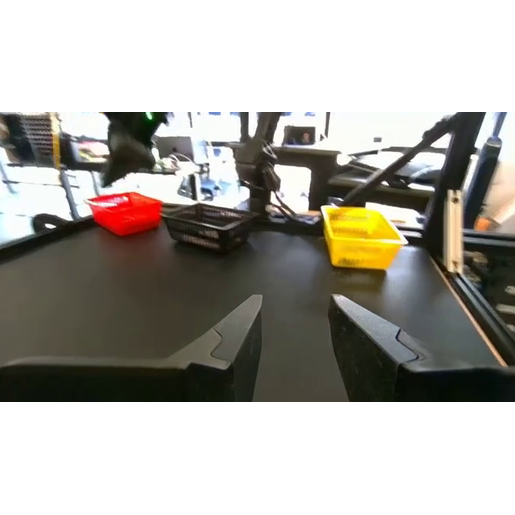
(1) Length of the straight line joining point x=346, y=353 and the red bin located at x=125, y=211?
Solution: My estimate is 560 mm.
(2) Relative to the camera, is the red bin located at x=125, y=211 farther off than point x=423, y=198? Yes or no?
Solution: No.
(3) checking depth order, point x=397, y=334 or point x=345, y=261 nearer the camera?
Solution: The nearer one is point x=397, y=334.
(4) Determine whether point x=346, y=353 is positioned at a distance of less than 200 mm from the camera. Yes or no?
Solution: Yes.
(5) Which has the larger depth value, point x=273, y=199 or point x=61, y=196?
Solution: I think point x=61, y=196.
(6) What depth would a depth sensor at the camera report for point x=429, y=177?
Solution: 749 mm from the camera.
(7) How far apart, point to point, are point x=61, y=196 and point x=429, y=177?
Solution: Somewhere around 3243 mm.
